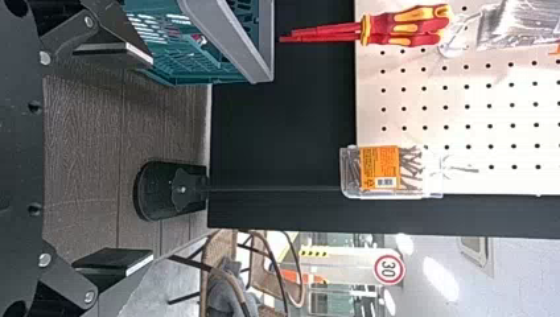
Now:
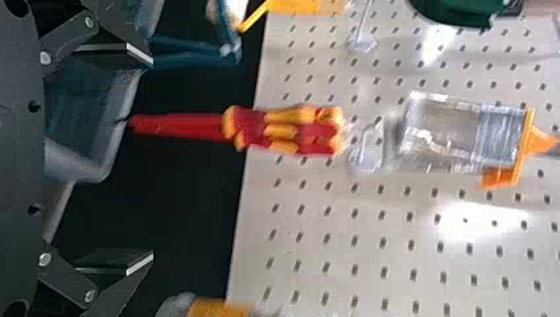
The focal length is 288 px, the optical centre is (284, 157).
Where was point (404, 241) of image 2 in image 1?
[484, 103]
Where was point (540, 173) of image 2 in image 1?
out of view
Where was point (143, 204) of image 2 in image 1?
[273, 100]
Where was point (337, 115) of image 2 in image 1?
[449, 9]
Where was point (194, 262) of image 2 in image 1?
[322, 136]
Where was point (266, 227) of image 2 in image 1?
[378, 104]
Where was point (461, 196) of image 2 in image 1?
[533, 65]
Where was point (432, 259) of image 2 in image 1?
[505, 113]
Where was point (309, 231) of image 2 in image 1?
[411, 104]
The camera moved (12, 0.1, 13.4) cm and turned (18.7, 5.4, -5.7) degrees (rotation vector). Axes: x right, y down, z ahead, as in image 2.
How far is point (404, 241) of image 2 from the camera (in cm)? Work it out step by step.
Same point in image 1: (484, 103)
Lens distortion: small
With the camera's turn undone = (484, 103) rotated by (-18.7, -5.4, 5.7) degrees = (446, 216)
Shift in x = 446 - 404 = 42 px
Pixels from centre = 446 - 284 = 162 px
Depth = (focal length × move right - pixels from centre × move ahead) / shift = (288 × 12 - 162 × 13.4) / 42 = (3456 - 2170.8) / 42 = 1285.2 / 42 = 30.6 cm
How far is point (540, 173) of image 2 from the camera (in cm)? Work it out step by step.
Same point in image 1: out of view, so can't triangulate
Depth by eye ≈ 31.4 cm
